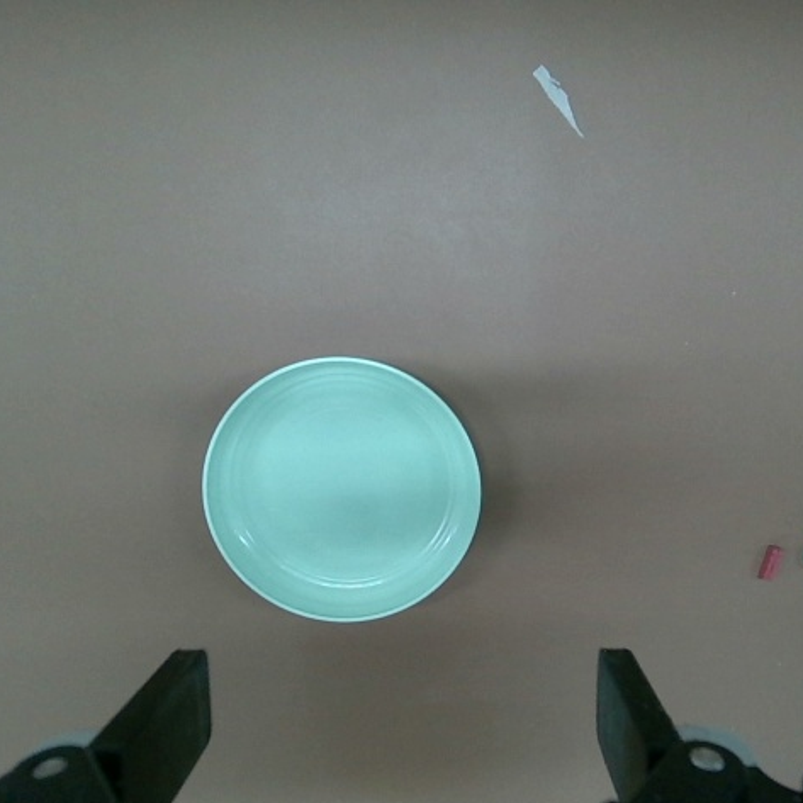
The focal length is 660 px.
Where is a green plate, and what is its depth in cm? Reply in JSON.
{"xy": [342, 471], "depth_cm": 48.8}
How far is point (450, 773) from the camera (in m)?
0.544
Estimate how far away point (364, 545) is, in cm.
49.9
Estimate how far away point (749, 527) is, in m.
0.512
